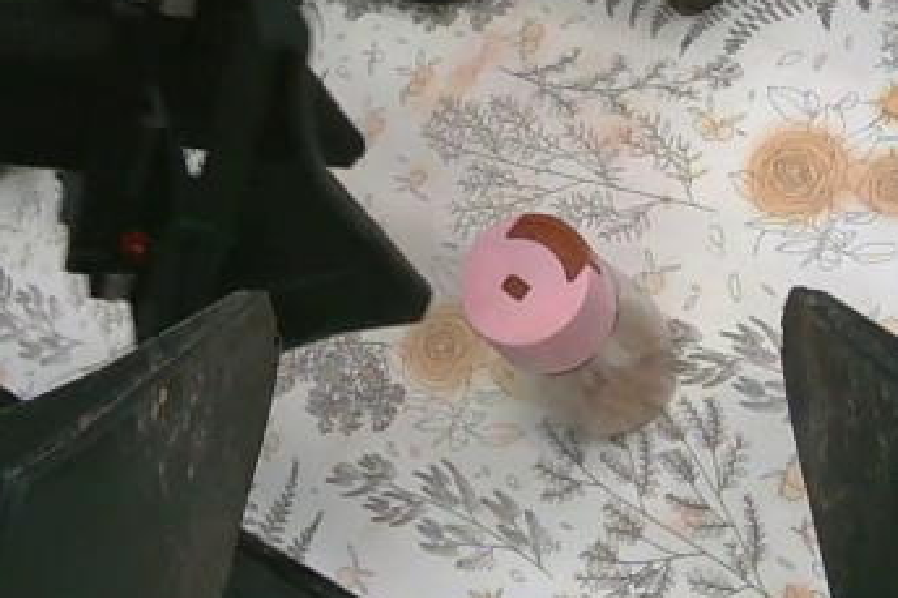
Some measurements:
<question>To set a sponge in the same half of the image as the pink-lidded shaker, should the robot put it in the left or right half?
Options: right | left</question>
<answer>right</answer>
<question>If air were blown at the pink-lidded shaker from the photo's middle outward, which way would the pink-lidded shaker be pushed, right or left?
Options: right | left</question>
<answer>right</answer>
